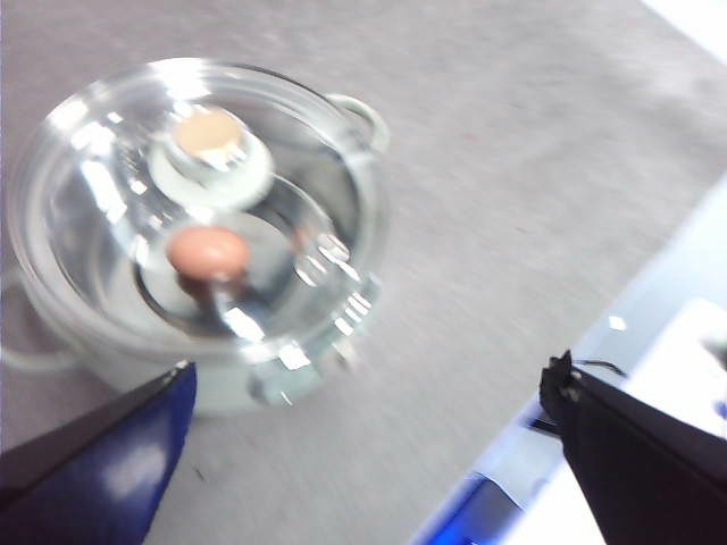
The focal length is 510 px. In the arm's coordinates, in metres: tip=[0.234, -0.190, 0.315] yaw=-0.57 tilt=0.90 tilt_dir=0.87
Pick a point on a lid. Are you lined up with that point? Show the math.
Lid: pixel (195, 207)
Going straight down, the gripper lands at: (307, 511)
Error right in the picture ≈ -0.085 m
Error up in the picture ≈ 0.149 m
Picture right, in the arm's axes = (cos(yaw), sin(yaw)) = (cos(-0.57), sin(-0.57)) = (0.842, -0.540)
Picture up, in the arm's axes = (-sin(yaw), cos(yaw)) = (0.540, 0.842)
Move = error right · picture right + error up · picture up = -0.085 · (0.842, -0.540) + 0.149 · (0.540, 0.842) = (0.009, 0.171) m
New position = tip + move = (0.234, -0.190) + (0.009, 0.171) = (0.243, -0.019) m
Length of the move = √(0.009² + 0.171²) = 0.171 m
Lined up (within 0.02 m)? 0.171 ≥ 0.02, so no
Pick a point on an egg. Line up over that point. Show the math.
Egg: pixel (206, 252)
Going straight down, the gripper lands at: (307, 511)
Error right in the picture ≈ -0.080 m
Error up in the picture ≈ 0.134 m
Picture right, in the arm's axes = (cos(yaw), sin(yaw)) = (cos(-0.57), sin(-0.57)) = (0.842, -0.540)
Picture up, in the arm's axes = (-sin(yaw), cos(yaw)) = (0.540, 0.842)
Move = error right · picture right + error up · picture up = -0.080 · (0.842, -0.540) + 0.134 · (0.540, 0.842) = (0.005, 0.156) m
New position = tip + move = (0.234, -0.190) + (0.005, 0.156) = (0.239, -0.034) m
Length of the move = √(0.005² + 0.156²) = 0.156 m
Lined up to begin with (within 0.02 m)? 0.156 ≥ 0.02, so no
